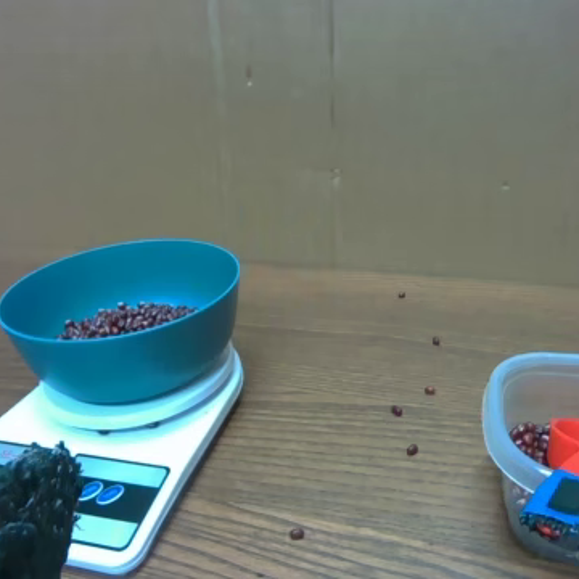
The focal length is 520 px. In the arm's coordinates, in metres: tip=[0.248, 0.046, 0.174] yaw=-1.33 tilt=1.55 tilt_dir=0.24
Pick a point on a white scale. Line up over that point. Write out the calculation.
White scale: at (137, 444)
Going straight down, the gripper lands: below the picture
Offset right in the picture ≈ -0.135 m
Offset up in the picture ≈ 0.190 m
Picture right, in the arm's axes = (cos(yaw), sin(yaw)) = (cos(-1.33), sin(-1.33)) = (0.238, -0.971)
Picture up, in the arm's axes = (-sin(yaw), cos(yaw)) = (0.971, 0.238)
Move = offset right × picture right + offset up × picture up = -0.135 × (0.238, -0.971) + 0.190 × (0.971, 0.238) = (0.152, 0.176) m
Goal = tip + move = (0.248, 0.046) + (0.152, 0.176) = (0.400, 0.222) m
Length of the move = √(0.152² + 0.176²) = 0.233 m
Lined up before the move (within 0.02 m)? 0.233 ≥ 0.02, so no
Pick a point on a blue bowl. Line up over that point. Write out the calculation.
Blue bowl: at (123, 369)
Going straight down, the gripper lands: below the picture
Offset right in the picture ≈ -0.135 m
Offset up in the picture ≈ 0.197 m
Picture right, in the arm's axes = (cos(yaw), sin(yaw)) = (cos(-1.33), sin(-1.33)) = (0.238, -0.971)
Picture up, in the arm's axes = (-sin(yaw), cos(yaw)) = (0.971, 0.238)
Move = offset right × picture right + offset up × picture up = -0.135 × (0.238, -0.971) + 0.197 × (0.971, 0.238) = (0.159, 0.178) m
Goal = tip + move = (0.248, 0.046) + (0.159, 0.178) = (0.407, 0.224) m
Length of the move = √(0.159² + 0.178²) = 0.239 m
Lined up before the move (within 0.02 m)? 0.239 ≥ 0.02, so no
